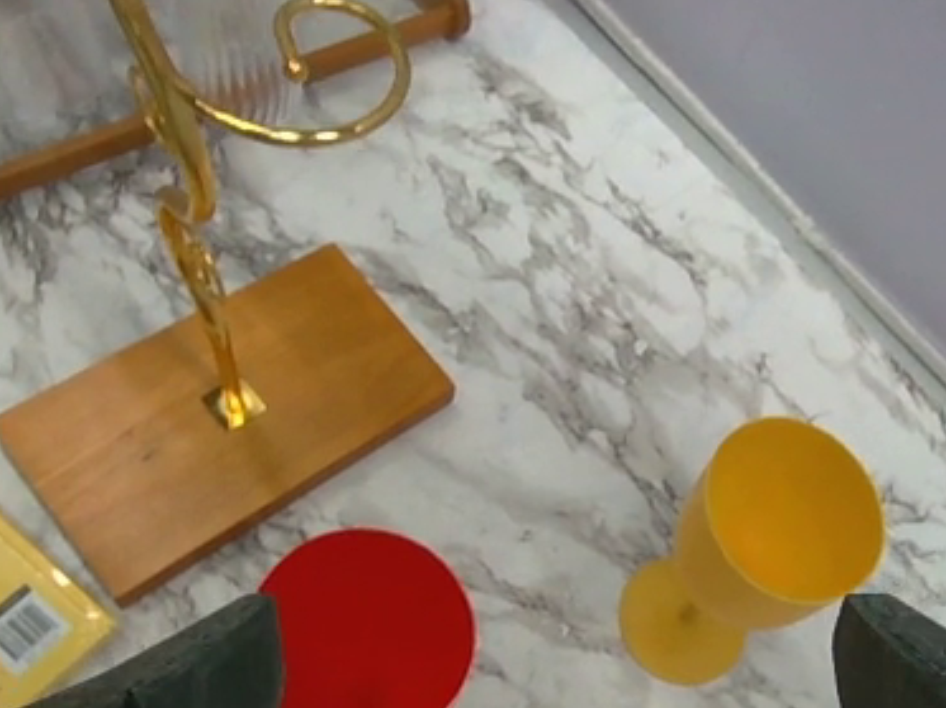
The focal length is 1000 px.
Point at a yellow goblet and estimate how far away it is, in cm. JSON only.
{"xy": [779, 536], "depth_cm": 47.5}
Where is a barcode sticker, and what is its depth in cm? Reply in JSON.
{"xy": [24, 625], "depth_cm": 47.6}
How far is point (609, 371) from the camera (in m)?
0.626
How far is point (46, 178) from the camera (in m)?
0.577
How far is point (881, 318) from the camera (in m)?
0.696
